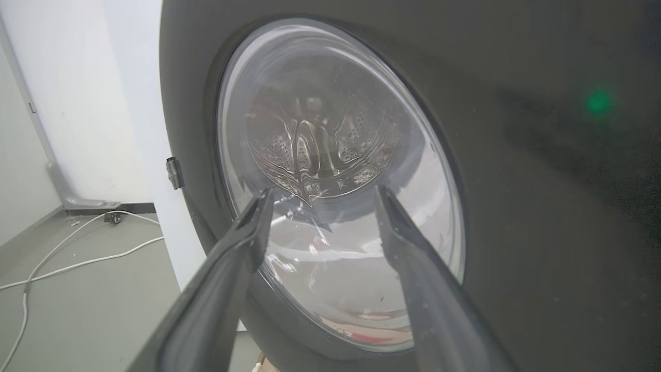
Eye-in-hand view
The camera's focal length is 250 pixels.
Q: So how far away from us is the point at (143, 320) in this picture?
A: Approximately 0.638 m.
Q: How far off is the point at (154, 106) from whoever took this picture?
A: The point at (154, 106) sits about 0.360 m away.
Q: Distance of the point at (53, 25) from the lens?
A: Roughly 0.743 m.
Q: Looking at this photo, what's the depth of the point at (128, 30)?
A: Roughly 0.319 m.
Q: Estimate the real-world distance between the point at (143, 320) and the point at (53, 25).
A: roughly 0.939 m
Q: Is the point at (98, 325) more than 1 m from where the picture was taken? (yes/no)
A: no
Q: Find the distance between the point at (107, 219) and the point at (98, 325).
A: approx 0.538 m
